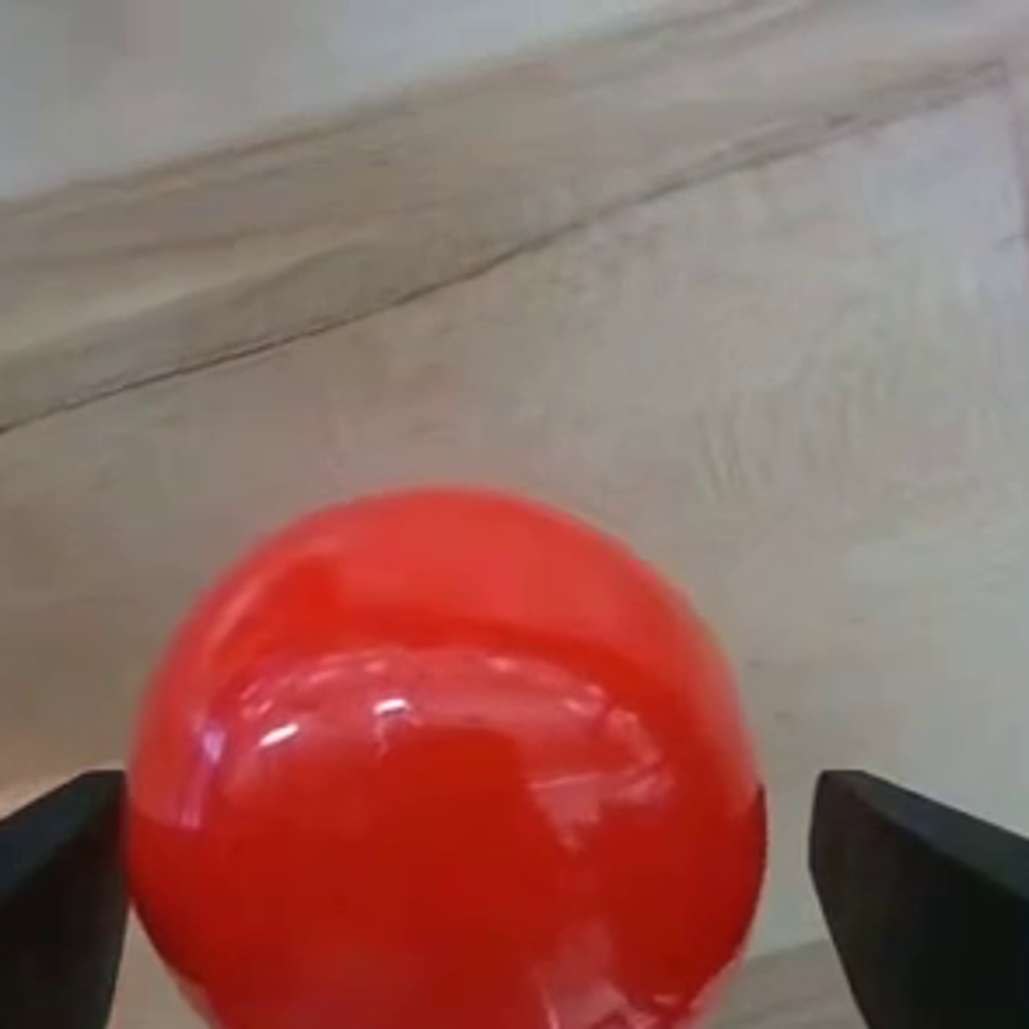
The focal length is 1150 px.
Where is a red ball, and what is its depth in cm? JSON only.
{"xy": [453, 806], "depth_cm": 8.9}
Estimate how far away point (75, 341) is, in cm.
11.5
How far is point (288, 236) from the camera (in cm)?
11.3
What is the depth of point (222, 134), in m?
0.110
